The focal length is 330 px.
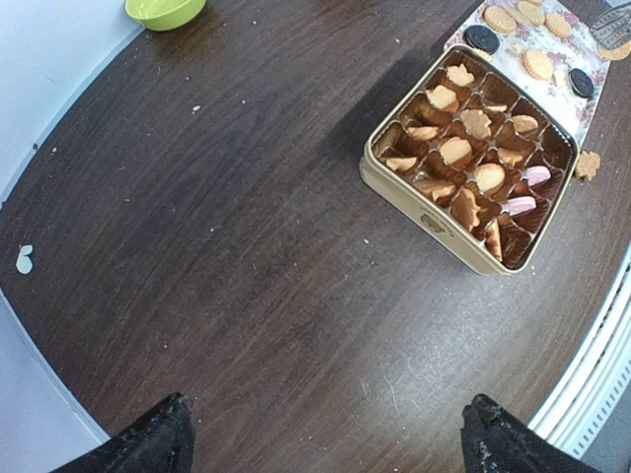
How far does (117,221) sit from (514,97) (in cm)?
45.2

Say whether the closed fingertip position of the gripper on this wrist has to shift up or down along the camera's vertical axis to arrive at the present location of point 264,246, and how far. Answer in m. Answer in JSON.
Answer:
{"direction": "up", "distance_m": 0.053}

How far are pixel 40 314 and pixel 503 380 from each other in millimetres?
552

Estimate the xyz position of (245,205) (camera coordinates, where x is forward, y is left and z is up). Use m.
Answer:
(0.321, 0.079, 0.041)

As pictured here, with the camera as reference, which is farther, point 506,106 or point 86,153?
point 86,153

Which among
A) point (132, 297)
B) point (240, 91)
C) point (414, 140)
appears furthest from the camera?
point (240, 91)

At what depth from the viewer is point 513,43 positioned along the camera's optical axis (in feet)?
1.115

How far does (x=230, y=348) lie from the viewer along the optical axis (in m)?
0.306

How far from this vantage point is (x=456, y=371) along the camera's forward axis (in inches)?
12.05

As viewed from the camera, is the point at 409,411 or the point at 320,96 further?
the point at 320,96

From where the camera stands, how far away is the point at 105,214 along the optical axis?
0.319m

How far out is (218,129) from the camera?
1.080 ft

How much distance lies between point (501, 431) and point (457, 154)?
0.899 ft

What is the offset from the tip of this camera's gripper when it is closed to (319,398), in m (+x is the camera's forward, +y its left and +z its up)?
(0.209, 0.005, -0.096)

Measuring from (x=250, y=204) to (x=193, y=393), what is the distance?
203 millimetres

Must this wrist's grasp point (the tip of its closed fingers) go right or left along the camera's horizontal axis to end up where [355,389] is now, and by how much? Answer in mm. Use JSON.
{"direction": "right", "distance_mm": 29}

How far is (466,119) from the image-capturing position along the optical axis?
29.9 centimetres

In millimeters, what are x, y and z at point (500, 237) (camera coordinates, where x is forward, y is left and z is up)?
(301, -176, 9)

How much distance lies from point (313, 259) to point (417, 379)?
16.0cm

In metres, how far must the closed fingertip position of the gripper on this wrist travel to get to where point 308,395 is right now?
0.229

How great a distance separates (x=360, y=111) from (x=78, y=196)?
13.55 inches

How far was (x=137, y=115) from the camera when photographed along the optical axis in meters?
0.331

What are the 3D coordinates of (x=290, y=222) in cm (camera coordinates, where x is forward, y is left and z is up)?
(32.0, 3.3, 2.4)

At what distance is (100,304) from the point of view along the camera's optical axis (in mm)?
308

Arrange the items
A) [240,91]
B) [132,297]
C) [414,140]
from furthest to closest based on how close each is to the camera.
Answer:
[240,91]
[132,297]
[414,140]

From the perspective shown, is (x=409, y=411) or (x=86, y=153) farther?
(x=86, y=153)

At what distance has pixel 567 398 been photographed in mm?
302
